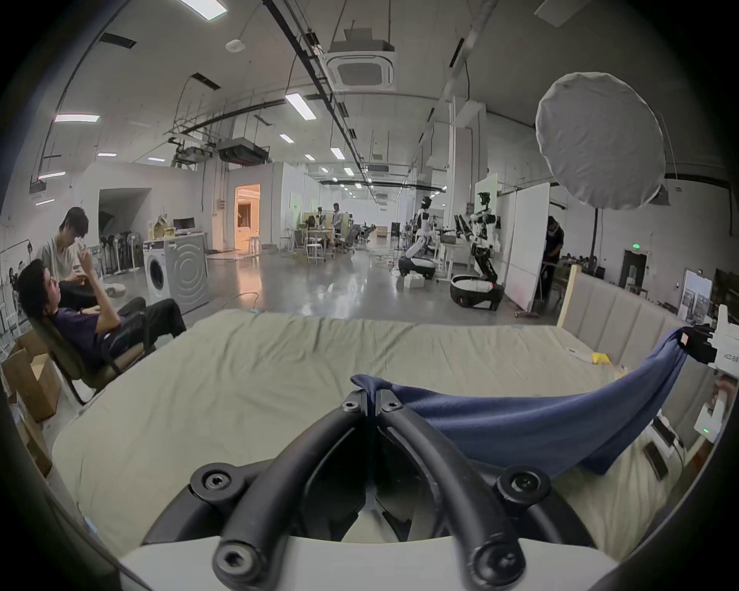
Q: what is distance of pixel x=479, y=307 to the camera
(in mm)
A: About 2699 millimeters
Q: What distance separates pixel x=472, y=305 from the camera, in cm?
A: About 264.5 centimeters
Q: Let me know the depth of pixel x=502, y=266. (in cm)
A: About 330.7 centimeters
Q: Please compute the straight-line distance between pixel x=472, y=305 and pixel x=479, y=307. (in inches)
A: About 5.7 inches
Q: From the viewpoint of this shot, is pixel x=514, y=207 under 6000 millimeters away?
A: Yes
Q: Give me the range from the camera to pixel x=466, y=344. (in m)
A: About 0.828 meters
